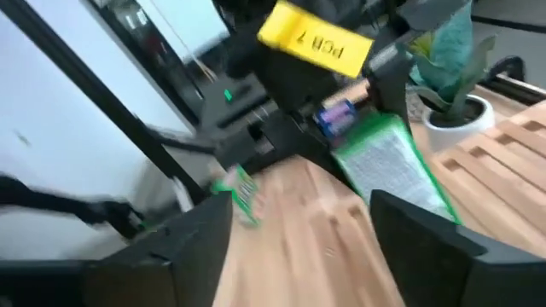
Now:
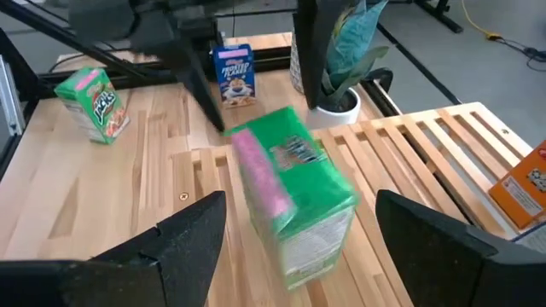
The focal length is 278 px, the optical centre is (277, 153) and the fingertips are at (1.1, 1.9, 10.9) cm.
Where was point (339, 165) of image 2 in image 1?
[490, 180]
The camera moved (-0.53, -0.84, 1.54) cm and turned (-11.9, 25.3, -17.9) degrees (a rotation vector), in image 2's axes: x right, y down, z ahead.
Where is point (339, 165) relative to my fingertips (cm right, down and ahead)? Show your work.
In image 1: (490, 180)
Lens distortion: small
Without the rotation = (490, 180) rotated by (11.9, -25.3, 17.9) degrees = (330, 157)
Disparity in x = 330 - 339 = -9 px, too small to triangulate
Depth ~ 29.5 cm
Right of the camera = (x - centre x) * depth / focal length = (339 - 277) * 29.5 / 278 = 6.6 cm
Down from the camera = (y - centre y) * depth / focal length = (165 - 153) * 29.5 / 278 = 1.3 cm
Offset = (right, down, depth) - fingertips = (6.6, 1.3, 29.5) - (1.1, 1.9, 10.9) = (5.5, -0.6, 18.6) cm
Between the fingers? no
